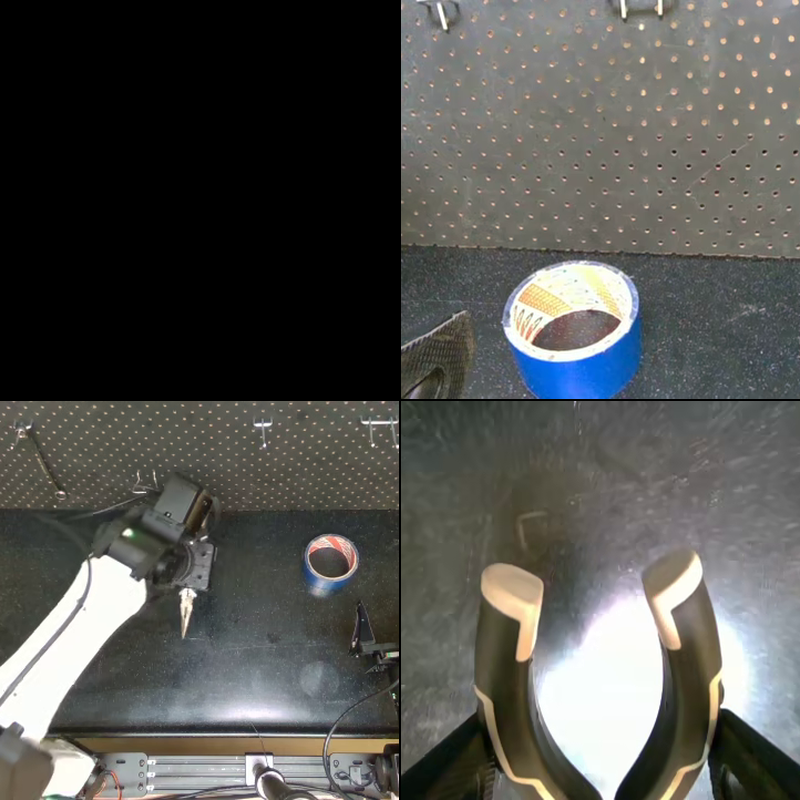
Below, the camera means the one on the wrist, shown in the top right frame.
1. What direction, left or right, puts the gripper in line with the pegboard at (671, 132)?
right
2. What's the range from the camera to the pegboard at (671, 132)? I need it in meters. Digits only.
0.316
